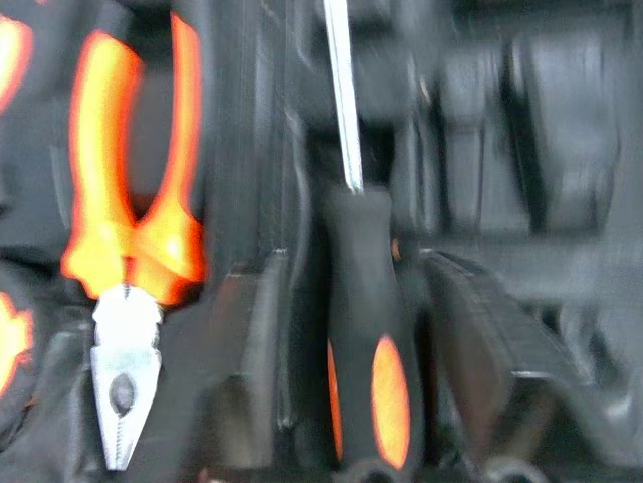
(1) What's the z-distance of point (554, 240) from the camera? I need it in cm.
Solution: 10.6 centimetres
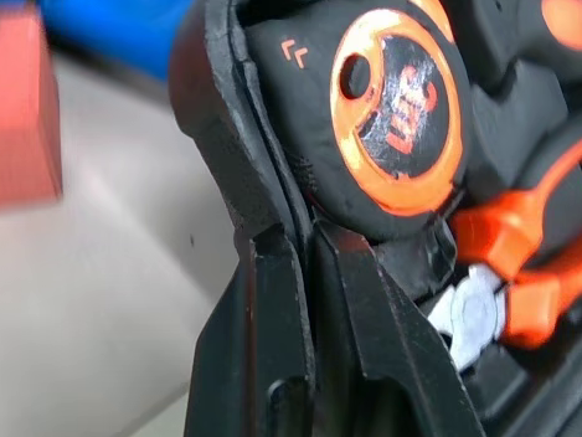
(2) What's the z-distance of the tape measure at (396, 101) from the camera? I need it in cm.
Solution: 10.9 centimetres
